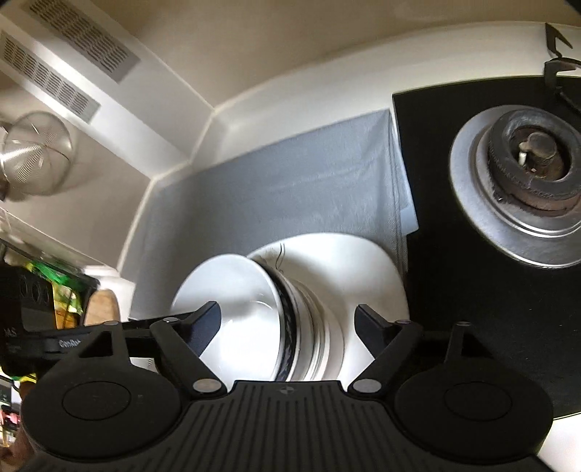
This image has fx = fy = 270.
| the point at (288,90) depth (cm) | 41.6 |
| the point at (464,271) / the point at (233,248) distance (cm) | 27.6 |
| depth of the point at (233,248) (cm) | 35.6 |
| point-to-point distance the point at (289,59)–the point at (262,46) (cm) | 5.0 |
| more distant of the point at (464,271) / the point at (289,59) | point at (289,59) |
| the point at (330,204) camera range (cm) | 29.3 |
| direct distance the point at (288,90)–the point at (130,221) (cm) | 40.0 |
